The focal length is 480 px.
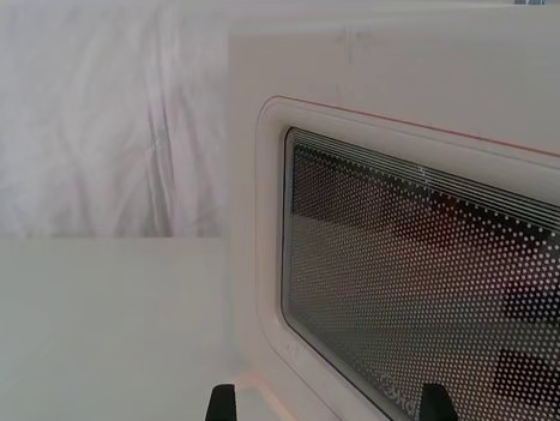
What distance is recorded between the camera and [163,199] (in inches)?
27.14

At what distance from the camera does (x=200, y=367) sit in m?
0.382

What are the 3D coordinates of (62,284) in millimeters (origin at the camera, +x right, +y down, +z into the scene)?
(-233, 81, 516)

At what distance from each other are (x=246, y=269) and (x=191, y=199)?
38.3 centimetres

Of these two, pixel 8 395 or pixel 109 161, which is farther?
pixel 109 161

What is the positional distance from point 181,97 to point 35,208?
0.861ft

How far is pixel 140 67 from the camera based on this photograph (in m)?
0.637

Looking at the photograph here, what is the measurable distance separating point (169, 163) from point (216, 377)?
376 mm

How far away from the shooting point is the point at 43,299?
485mm

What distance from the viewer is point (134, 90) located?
64.5 centimetres

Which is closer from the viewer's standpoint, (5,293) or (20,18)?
(5,293)

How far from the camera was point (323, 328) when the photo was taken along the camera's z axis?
271mm

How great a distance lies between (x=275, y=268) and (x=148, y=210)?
43.5 cm

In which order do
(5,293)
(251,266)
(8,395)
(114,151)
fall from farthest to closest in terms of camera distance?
(114,151)
(5,293)
(8,395)
(251,266)

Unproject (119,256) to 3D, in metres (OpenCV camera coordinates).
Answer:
(-0.196, 0.056, 0.586)

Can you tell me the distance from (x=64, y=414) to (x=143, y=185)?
39.2cm

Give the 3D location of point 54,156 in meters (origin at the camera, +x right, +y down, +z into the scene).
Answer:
(-0.307, -0.073, 0.664)

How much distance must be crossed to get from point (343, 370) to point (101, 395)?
0.660 ft

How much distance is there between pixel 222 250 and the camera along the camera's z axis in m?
0.602

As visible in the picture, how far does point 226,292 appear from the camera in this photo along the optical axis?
500 millimetres

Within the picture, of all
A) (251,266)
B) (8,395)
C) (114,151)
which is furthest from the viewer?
(114,151)

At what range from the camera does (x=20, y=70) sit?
0.630 metres

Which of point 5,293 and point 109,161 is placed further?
point 109,161
